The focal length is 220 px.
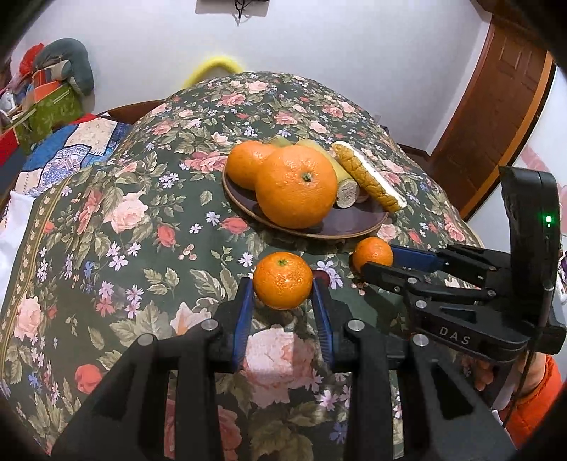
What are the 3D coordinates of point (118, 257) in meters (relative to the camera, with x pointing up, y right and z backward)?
(-0.022, -0.129, -0.133)

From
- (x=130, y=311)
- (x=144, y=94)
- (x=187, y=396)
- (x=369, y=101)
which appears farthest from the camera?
(x=369, y=101)

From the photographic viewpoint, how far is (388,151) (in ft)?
1.345

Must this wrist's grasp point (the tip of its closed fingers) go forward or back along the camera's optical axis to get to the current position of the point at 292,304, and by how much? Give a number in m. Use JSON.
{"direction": "back", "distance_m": 0.021}

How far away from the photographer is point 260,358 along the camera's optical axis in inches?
4.75

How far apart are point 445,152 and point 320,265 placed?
2321 millimetres

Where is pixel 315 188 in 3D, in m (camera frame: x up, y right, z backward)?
(0.029, 0.022, -0.152)

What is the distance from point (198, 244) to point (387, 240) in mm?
187

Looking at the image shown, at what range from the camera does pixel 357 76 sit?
1.222m

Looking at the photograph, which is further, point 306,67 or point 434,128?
point 434,128

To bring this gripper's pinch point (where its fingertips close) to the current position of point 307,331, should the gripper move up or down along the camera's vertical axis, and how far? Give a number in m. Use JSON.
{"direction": "down", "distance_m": 0.038}

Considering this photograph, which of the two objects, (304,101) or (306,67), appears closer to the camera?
(304,101)

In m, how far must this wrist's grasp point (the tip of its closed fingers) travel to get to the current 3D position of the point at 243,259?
0.054

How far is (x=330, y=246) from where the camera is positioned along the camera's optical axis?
0.201m

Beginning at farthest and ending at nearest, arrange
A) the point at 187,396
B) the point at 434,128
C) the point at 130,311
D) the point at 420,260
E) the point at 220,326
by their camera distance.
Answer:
the point at 434,128, the point at 420,260, the point at 130,311, the point at 220,326, the point at 187,396

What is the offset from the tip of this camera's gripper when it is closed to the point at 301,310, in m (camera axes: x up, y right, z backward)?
(-0.026, 0.013, -0.023)

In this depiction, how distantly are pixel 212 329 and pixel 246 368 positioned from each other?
63 millimetres

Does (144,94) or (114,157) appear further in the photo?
(144,94)

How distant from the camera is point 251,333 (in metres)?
0.133

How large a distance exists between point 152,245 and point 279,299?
113 mm

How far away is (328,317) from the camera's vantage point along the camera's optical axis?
0.275ft

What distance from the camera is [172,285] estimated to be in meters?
0.136

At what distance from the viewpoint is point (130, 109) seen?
22.80 inches

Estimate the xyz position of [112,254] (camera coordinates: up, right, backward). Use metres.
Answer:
(-0.021, -0.136, -0.132)

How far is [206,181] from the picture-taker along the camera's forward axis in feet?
0.719

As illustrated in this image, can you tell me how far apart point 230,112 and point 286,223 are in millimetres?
295
